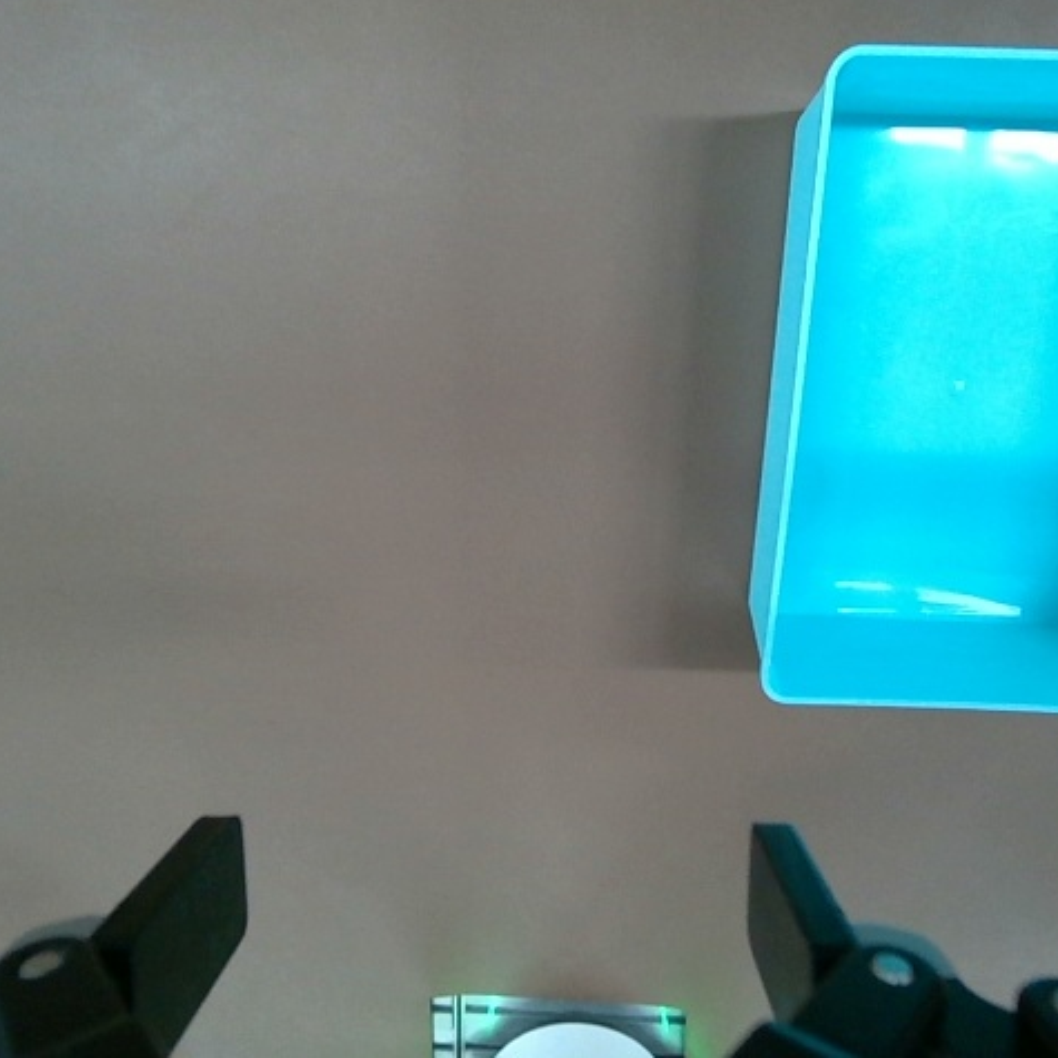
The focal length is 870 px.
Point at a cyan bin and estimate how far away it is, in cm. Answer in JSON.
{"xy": [780, 526], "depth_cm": 43.9}
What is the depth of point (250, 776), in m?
0.610
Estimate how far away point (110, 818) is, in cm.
62.5
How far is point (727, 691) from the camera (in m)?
0.576
